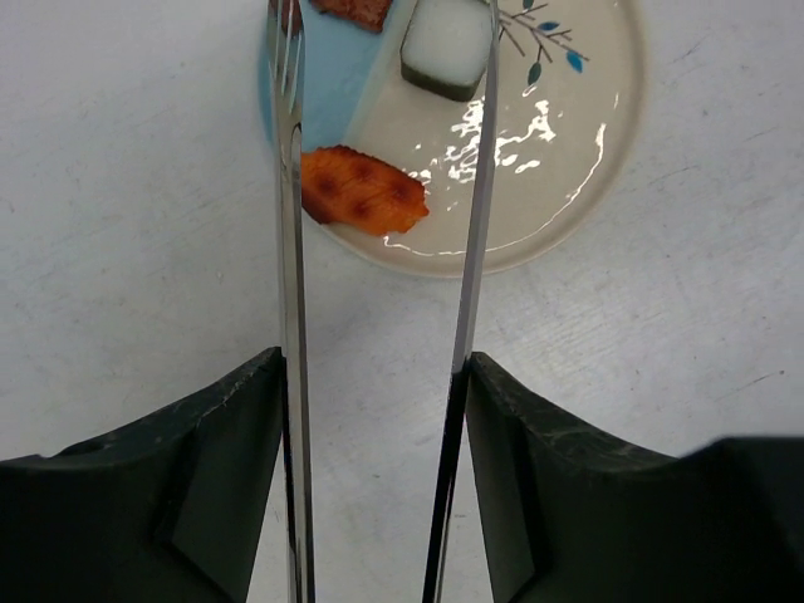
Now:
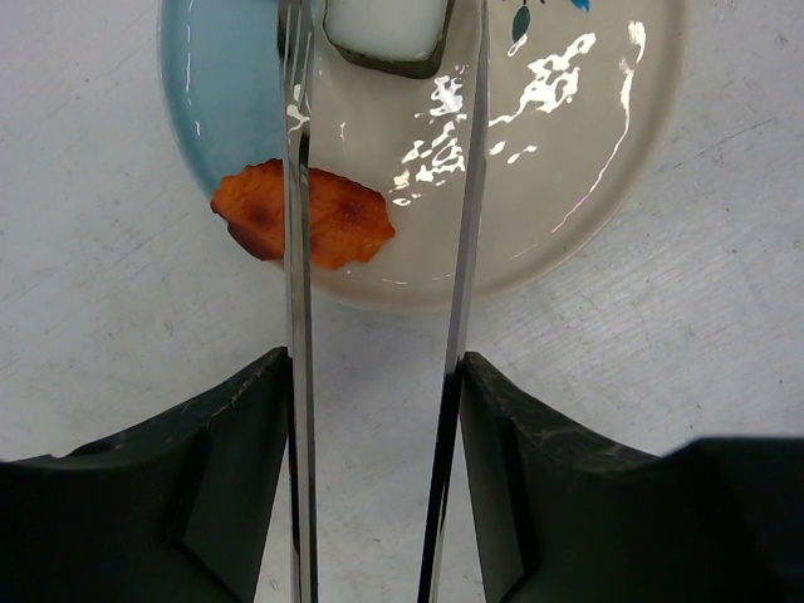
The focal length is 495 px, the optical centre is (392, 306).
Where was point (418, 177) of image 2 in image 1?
[449, 174]
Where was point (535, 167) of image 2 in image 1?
[535, 178]
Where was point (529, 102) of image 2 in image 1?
[535, 130]
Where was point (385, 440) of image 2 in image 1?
[394, 387]
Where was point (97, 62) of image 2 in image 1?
[195, 51]
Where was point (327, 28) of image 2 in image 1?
[403, 52]
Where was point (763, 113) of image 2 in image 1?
[690, 161]
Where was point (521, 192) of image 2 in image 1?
[523, 195]
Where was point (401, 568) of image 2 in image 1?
[394, 502]
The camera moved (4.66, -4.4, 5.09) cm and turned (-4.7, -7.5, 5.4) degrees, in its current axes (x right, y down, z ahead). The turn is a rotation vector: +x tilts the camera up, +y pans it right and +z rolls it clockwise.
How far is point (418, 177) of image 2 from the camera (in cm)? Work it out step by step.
Match in image 1: (449, 174)
Lens distortion: small
Without the rotation = (449, 174) rotated by (4.7, 7.5, -5.4) degrees = (503, 118)
Shift in x = 503 - 418 = 85 px
Pixels from centre = 503 - 392 = 111 px
Depth = (focal length · move right - pixels from centre · move ahead) / shift = (495 · 4.66 - 111 · 5.09) / 85 = (2306.7 - 564.99) / 85 = 1741.71 / 85 = 20.5 cm
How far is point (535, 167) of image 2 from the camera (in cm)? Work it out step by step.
Match in image 1: (535, 178)
Lens distortion: small
Without the rotation = (535, 178) rotated by (4.7, 7.5, -5.4) degrees = (597, 109)
Shift in x = 597 - 535 = 62 px
Pixels from centre = 597 - 392 = 205 px
Depth = (focal length · move right - pixels from centre · move ahead) / shift = (495 · 4.66 - 205 · 5.09) / 62 = (2306.7 - 1043.45) / 62 = 1263.25 / 62 = 20.4 cm
